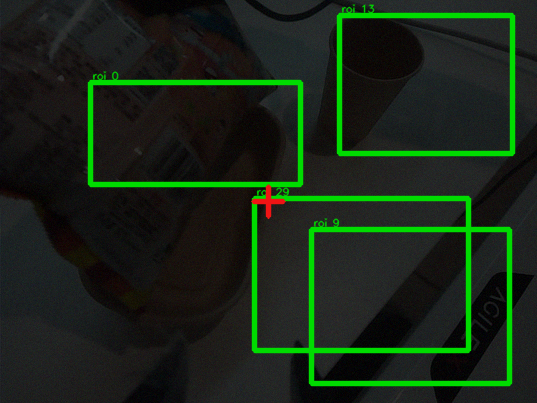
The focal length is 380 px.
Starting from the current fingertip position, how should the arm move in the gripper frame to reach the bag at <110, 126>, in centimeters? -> 6.0 cm left; 3.0 cm up; 8.8 cm forward
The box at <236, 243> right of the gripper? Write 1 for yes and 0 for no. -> 0
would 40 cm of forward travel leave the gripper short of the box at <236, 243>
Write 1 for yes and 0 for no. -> 0
